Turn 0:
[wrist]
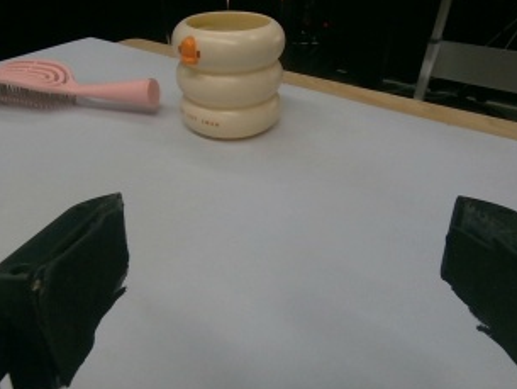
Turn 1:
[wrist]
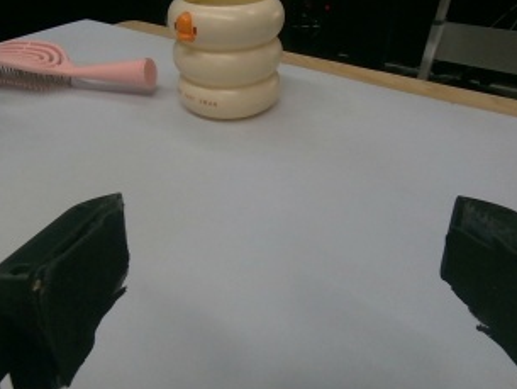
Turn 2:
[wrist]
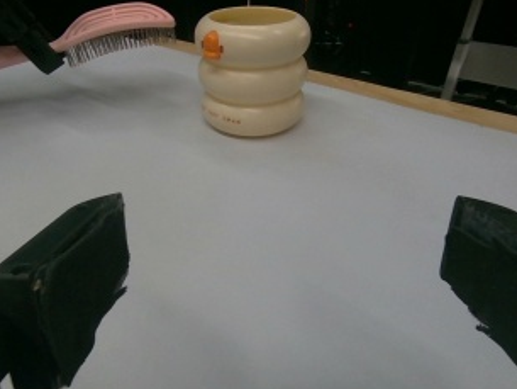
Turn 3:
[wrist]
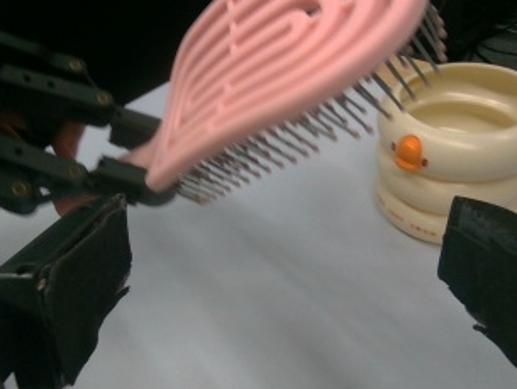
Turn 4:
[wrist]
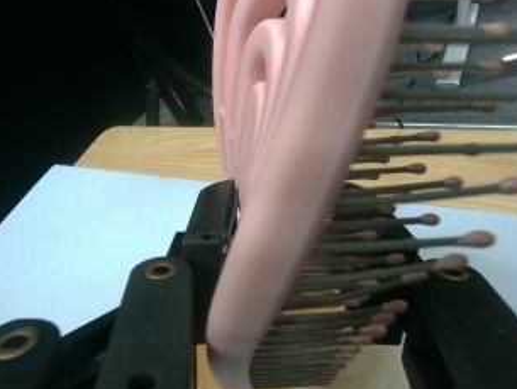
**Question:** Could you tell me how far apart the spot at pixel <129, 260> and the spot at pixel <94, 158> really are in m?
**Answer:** I'd say 0.231 metres.

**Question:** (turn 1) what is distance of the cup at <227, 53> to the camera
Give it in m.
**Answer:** It's about 0.304 metres away.

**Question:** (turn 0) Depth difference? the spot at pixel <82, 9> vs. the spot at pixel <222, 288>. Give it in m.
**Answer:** Depth difference is 0.960 metres.

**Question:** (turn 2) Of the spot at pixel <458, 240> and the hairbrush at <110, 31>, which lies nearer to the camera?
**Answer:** That would be the spot at pixel <458, 240>.

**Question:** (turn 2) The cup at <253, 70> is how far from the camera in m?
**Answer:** The depth is 0.306 metres.

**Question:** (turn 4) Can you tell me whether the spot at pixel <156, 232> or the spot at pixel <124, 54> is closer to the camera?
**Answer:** It's the spot at pixel <156, 232>.

